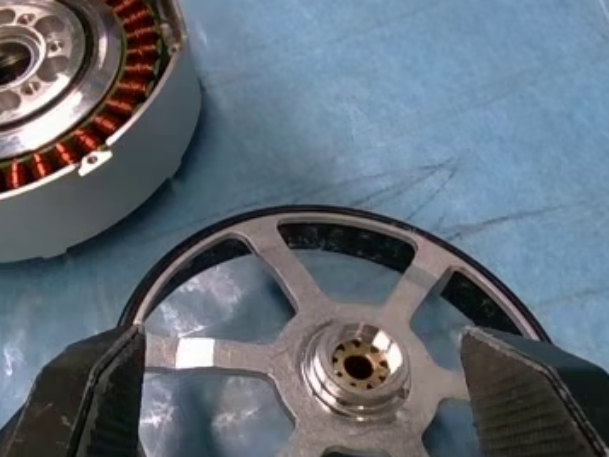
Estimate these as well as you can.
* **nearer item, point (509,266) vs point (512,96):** point (509,266)
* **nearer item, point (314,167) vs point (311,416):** point (311,416)
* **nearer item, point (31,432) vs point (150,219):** point (31,432)
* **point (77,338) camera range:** 6 inches
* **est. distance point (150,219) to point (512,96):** 4 inches
